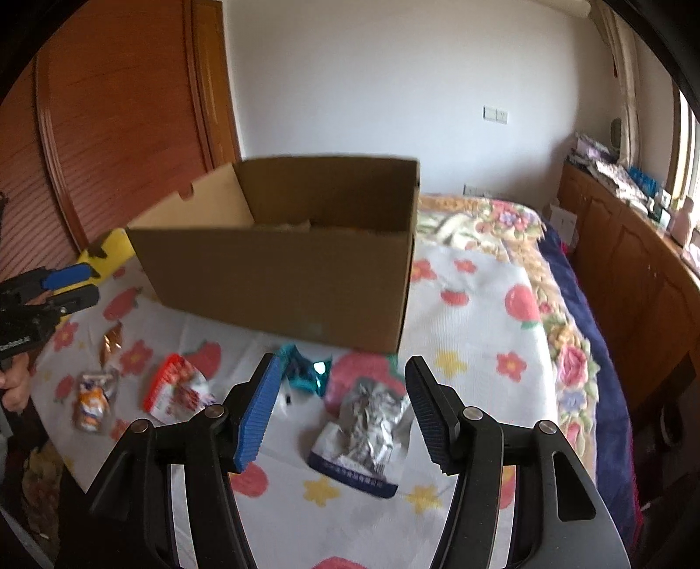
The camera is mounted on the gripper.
The estimated depth of the crinkled silver packet @ (368, 429) from the camera is 6.8in.
Depth-wise, the flowered bed cover @ (477, 315) exceeds the open cardboard box @ (285, 280) by 2.4in.
Of point (223, 414) and the red-white packet @ (175, 390), the more distant from the viewpoint is the red-white packet @ (175, 390).
Looking through the camera, point (219, 201) is about 14.8in away.
As the crow flies, the crinkled silver packet @ (368, 429) to the flowered bed cover @ (477, 315) is 7.0in.
Of the teal wrapper @ (304, 372) and point (470, 135), nearest the camera position is the teal wrapper @ (304, 372).
The camera sees point (426, 293) at a depth of 11.9in.
A string stretched from the open cardboard box @ (285, 280) to point (223, 414) would measure 5.7in.
